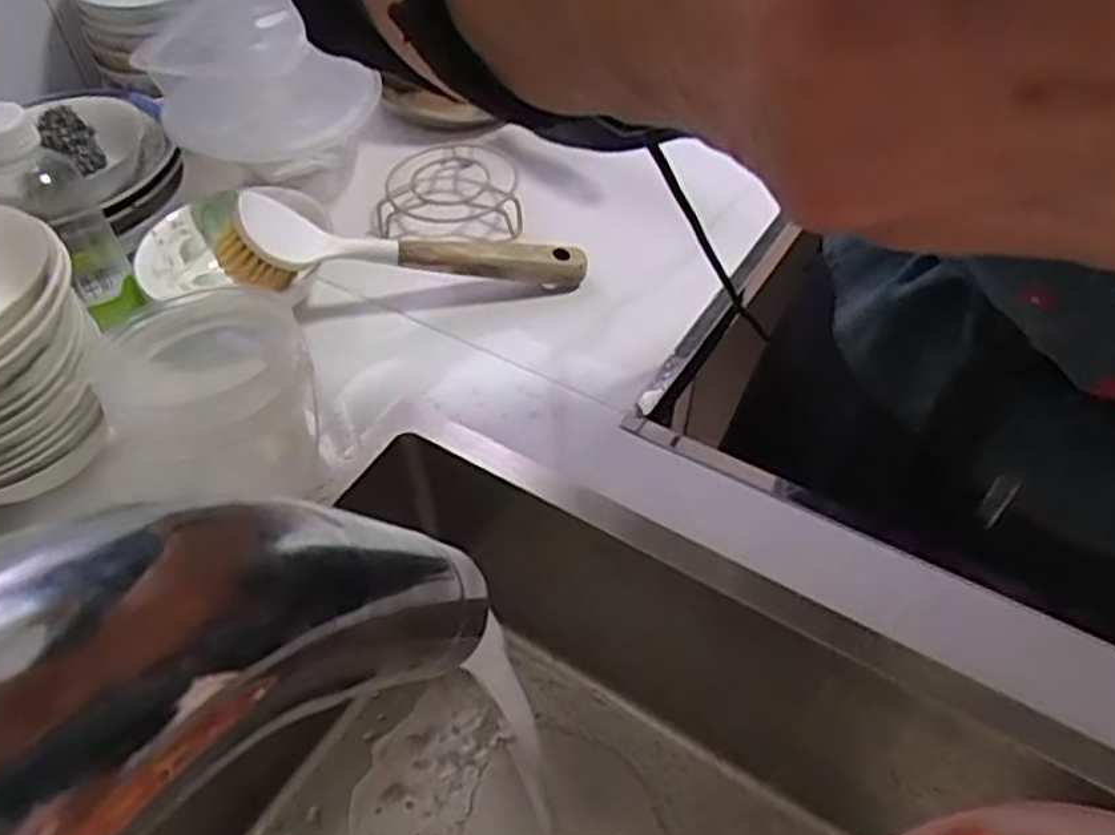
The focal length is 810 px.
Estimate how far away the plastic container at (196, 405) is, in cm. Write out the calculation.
Opposite edges: (98, 392), (316, 392)
True size across the line of sight ≈ 13.0 cm
Size in the image = 316 - 98 = 218 px
Depth = focal length × true size / size in the image = 810 × 13.0 / 218 = 48.3 cm
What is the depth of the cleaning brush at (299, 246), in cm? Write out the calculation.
Opposite edges: (223, 225), (575, 289)
True size across the line of sight ≈ 24.7 cm
Size in the image = √((575 - 223)² + (289 - 225)²) = 358 px
Depth = focal length × true size / size in the image = 810 × 24.7 / 358 = 55.9 cm
